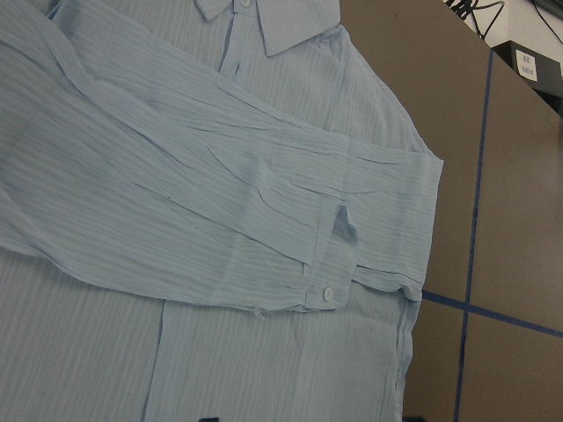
Estimate how far from the lens pixel 35,81 is. Give it in centimeters. Return JSON. -> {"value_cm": 26.6}
Pixel 283,270 and pixel 23,266: which one is nearer to the camera? Return JSON. -> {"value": "pixel 23,266"}
From where this photo was taken, how far away is pixel 532,98? Give it in centimeters. Return JSON. -> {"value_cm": 71.4}
how far past pixel 266,320 is pixel 454,166, depth-wise
Give it in centimeters. Return JSON. -> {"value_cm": 19.4}
Please estimate how far pixel 532,98 lies from pixel 283,270. Give it in centimeters. Return JSON. -> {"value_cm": 61.2}
i need the depth for pixel 113,46
Give it in centimeters. Return JSON. -> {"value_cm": 29.9}
Any idea how far pixel 113,46 is from pixel 23,266? Give it in centimeters. Return JSON. -> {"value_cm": 16.6}
